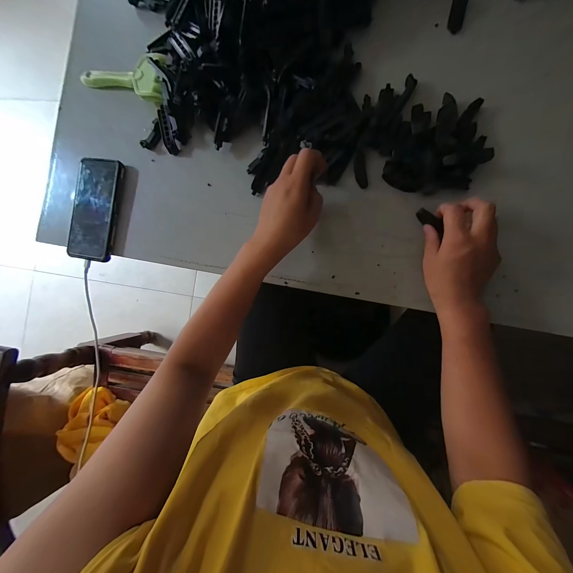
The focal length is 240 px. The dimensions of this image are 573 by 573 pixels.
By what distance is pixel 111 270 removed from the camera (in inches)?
43.94

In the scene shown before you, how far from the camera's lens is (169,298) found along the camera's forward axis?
1.110 m

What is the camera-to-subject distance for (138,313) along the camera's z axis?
1.076 metres

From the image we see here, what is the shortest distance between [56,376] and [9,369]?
40.6cm

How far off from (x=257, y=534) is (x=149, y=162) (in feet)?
1.619

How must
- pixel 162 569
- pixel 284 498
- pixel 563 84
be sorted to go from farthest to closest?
pixel 563 84, pixel 284 498, pixel 162 569

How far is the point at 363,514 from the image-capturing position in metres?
0.195

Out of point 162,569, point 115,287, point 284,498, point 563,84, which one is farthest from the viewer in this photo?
point 115,287

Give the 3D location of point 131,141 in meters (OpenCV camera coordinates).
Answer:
(-0.266, -0.248, 0.414)

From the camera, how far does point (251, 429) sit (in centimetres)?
27.8

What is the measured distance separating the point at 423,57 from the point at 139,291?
1141 mm

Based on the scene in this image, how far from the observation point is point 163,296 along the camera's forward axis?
1097mm

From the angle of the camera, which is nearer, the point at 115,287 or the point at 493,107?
the point at 493,107

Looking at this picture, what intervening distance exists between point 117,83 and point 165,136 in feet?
0.538

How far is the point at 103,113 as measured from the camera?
1.408 ft

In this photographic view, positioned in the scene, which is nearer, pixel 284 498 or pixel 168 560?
pixel 168 560

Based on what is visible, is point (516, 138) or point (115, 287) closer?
point (516, 138)

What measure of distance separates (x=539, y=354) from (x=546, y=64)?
2.562ft

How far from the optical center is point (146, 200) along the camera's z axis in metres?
0.406

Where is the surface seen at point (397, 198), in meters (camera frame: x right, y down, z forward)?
(0.155, -0.122, 0.337)

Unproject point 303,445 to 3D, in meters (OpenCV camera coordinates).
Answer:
(0.017, 0.157, 0.238)

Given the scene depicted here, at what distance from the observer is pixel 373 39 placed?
354 millimetres

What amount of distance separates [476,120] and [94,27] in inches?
26.84
